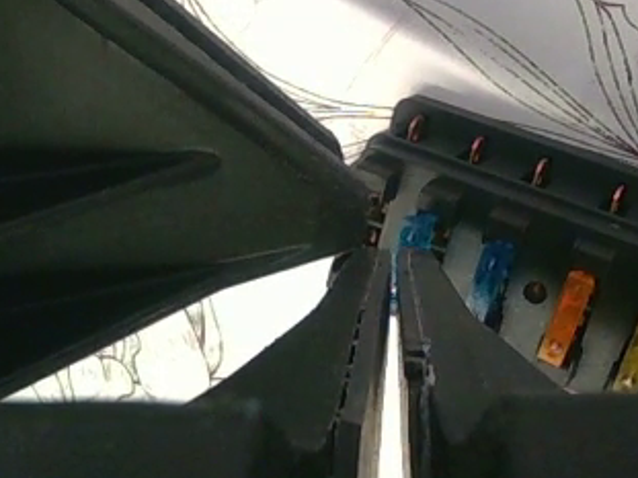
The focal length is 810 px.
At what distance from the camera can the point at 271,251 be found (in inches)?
5.39

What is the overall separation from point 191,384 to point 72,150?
148mm

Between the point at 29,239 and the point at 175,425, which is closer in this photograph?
the point at 175,425

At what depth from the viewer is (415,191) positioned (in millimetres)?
170

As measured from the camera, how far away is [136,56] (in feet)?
0.350

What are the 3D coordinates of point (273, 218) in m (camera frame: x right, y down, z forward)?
(-0.007, -0.004, 0.133)

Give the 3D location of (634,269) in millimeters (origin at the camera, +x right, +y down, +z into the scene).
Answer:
(62, 6, 153)

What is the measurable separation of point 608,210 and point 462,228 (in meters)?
0.031

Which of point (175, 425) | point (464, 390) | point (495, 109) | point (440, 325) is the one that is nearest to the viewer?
point (175, 425)

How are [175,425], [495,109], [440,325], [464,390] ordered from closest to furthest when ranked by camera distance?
[175,425]
[464,390]
[440,325]
[495,109]

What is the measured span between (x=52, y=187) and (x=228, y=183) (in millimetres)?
26

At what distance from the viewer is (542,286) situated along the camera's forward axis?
163 millimetres

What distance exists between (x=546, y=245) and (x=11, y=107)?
0.104 metres

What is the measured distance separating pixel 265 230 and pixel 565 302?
2.38 inches

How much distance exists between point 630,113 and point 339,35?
0.242ft

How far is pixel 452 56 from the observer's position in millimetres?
188

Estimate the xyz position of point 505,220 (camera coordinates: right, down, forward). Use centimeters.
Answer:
(3.7, -0.4, 15.8)

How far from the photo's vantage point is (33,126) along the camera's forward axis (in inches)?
4.25

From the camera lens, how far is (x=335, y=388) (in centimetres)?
8.5

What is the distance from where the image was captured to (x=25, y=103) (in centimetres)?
10.5

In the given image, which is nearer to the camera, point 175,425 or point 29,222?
point 175,425

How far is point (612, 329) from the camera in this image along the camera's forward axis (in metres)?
0.156

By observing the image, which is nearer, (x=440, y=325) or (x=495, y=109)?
(x=440, y=325)
